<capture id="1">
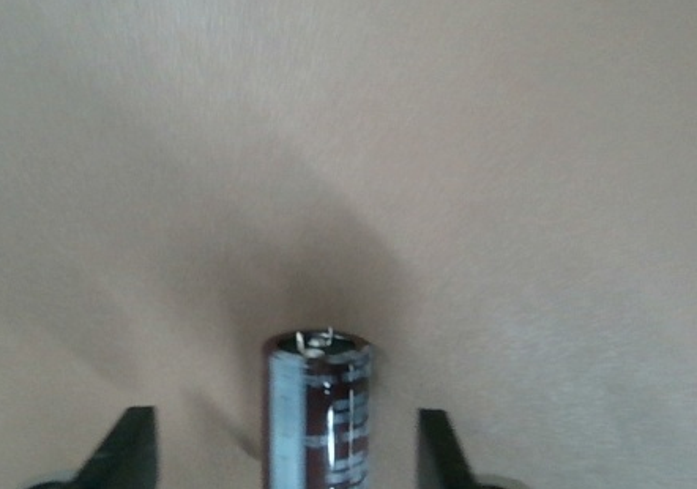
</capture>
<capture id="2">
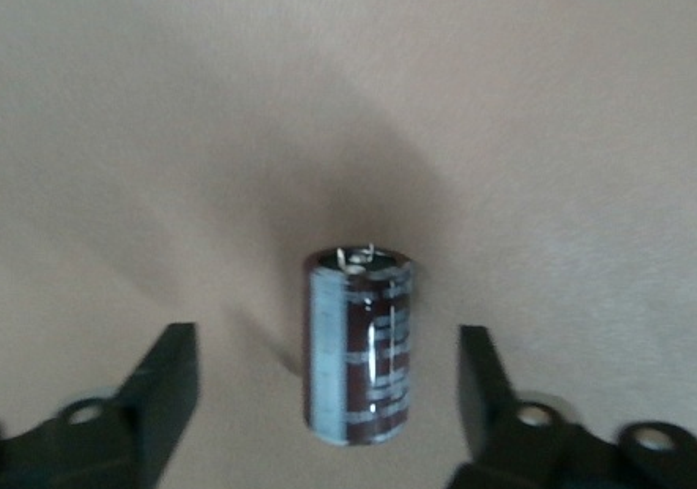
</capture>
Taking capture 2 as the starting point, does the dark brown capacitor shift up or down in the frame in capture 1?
down
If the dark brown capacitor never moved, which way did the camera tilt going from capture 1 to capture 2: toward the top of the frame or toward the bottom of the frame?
toward the bottom of the frame
